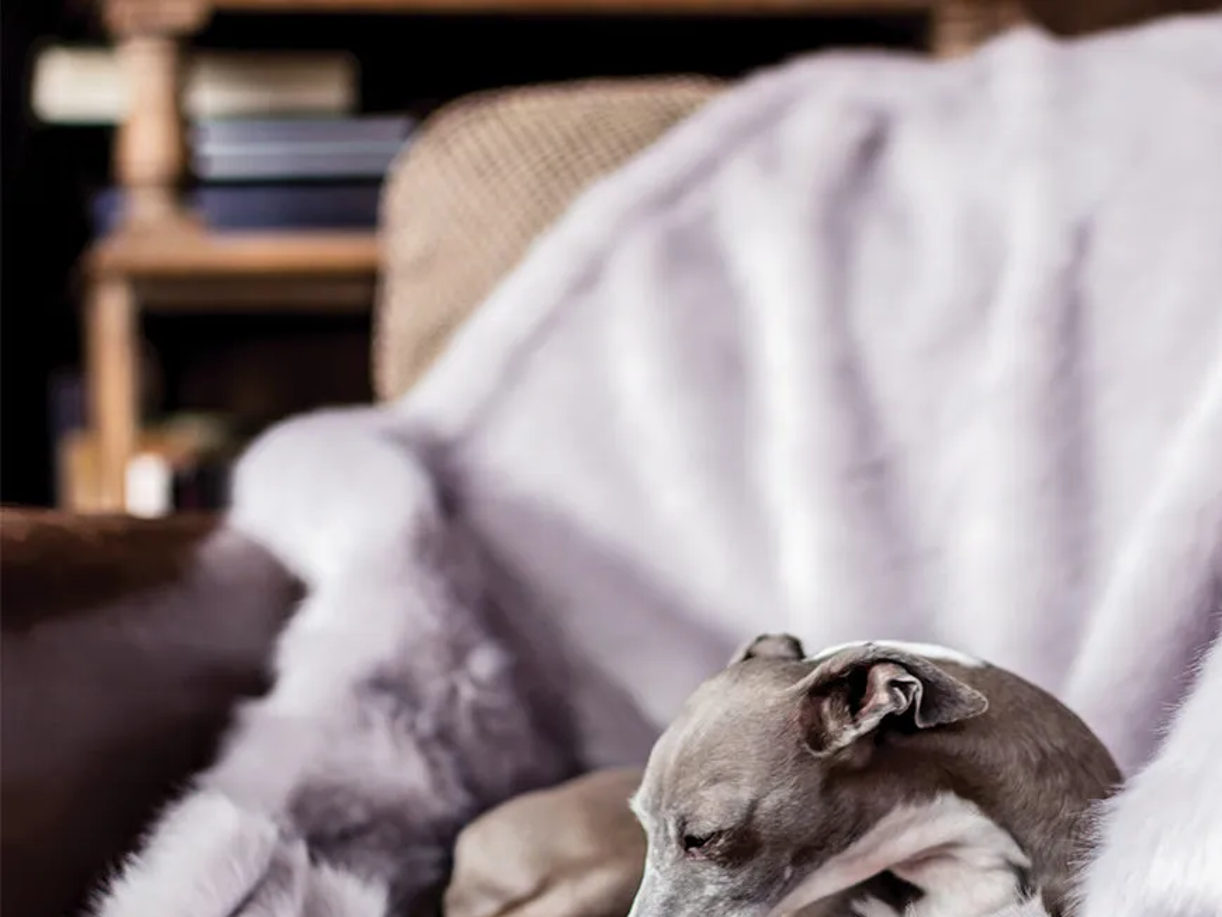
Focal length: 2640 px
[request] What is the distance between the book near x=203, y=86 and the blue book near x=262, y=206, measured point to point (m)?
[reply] 0.108 meters.
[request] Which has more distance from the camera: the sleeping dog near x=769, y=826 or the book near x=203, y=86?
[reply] The book.
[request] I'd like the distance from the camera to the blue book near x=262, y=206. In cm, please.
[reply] 211.2 centimeters.
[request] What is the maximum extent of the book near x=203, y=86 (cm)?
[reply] 26.2 centimeters.
